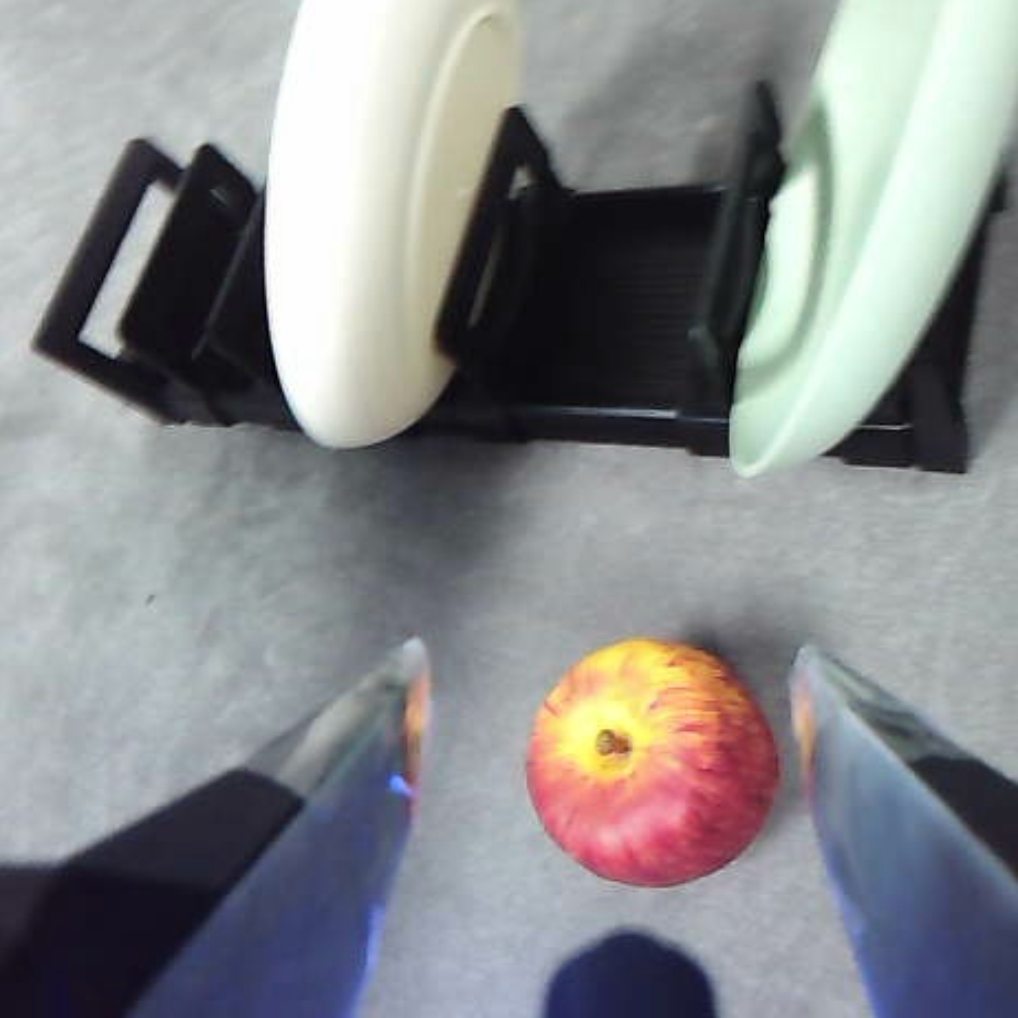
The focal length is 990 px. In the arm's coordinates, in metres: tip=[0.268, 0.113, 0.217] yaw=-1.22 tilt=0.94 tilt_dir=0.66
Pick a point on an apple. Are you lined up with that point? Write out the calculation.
Apple: pixel (653, 754)
Where the gripper would land if lowered vertically: (864, 881)
Offset right in the image: about -0.045 m
Offset up in the image: about 0.026 m
Image right, in the arm's axes = (cos(yaw), sin(yaw)) = (cos(-1.22), sin(-1.22)) = (0.344, -0.939)
Image up, in the arm's axes = (-sin(yaw), cos(yaw)) = (0.939, 0.344)
Move = offset right * image right + offset up * image up = -0.045 * (0.344, -0.939) + 0.026 * (0.939, 0.344) = (0.009, 0.051) m
New position = tip + move = (0.268, 0.113) + (0.009, 0.051) = (0.277, 0.164) m
Distance to move = sqrt(0.009^2 + 0.051^2) = 0.052 m
Lined up (within 0.02 m)? 0.052 >= 0.02, so no
